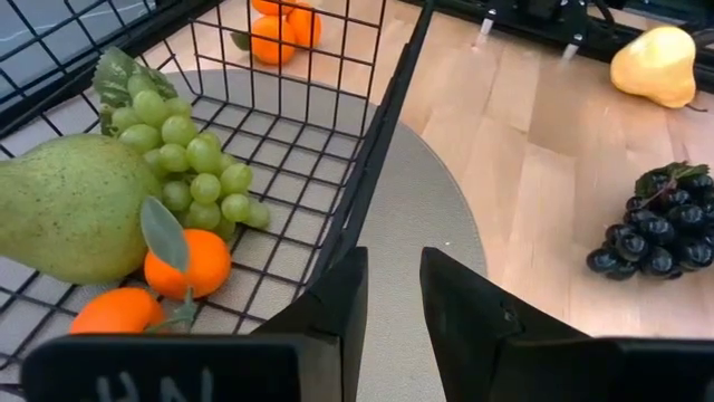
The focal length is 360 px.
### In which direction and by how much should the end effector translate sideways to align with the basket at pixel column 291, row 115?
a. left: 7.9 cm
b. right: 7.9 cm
a

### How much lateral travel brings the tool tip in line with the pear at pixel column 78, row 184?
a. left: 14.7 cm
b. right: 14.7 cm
a

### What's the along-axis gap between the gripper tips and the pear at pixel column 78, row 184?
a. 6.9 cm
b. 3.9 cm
a

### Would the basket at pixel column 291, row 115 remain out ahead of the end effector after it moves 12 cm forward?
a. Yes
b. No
a

